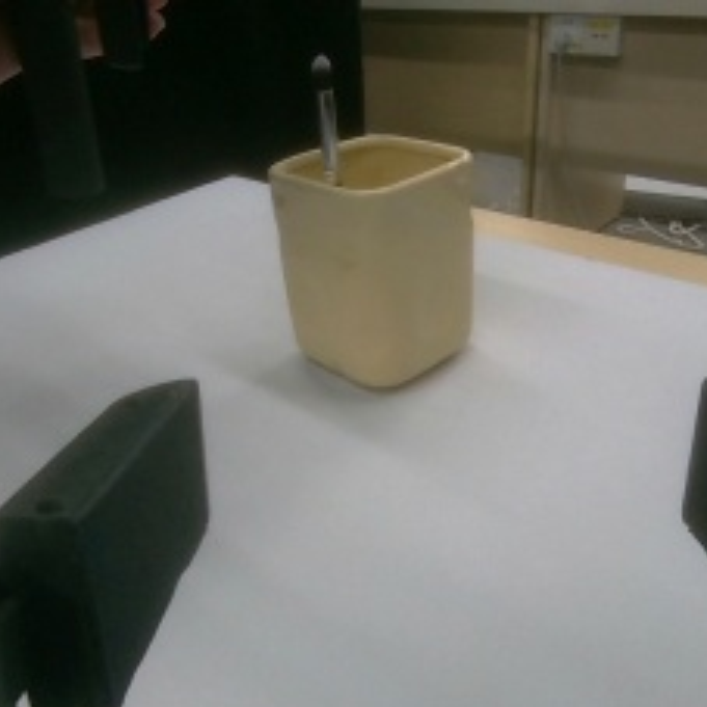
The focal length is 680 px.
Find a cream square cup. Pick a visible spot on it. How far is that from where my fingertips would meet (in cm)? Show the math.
Where the fingertips would meet: pixel (438, 413), depth ≈ 11.2 cm
Cream square cup: pixel (375, 228), depth ≈ 30.2 cm
Ahead = object depth - fingertip depth = 30.2 - 11.2 = 19.0 cm
Right of the fingertips ≈ -1.3 cm
Down from the fingertips ≈ -7.1 cm
Distance = sqrt(ahead^2 + right^2 + down^2) = sqrt(19.0^2 + (-1.3)^2 + (-7.1)^2) = 20.3 cm
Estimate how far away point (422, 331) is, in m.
0.344
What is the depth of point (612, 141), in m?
1.653
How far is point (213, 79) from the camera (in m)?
0.975
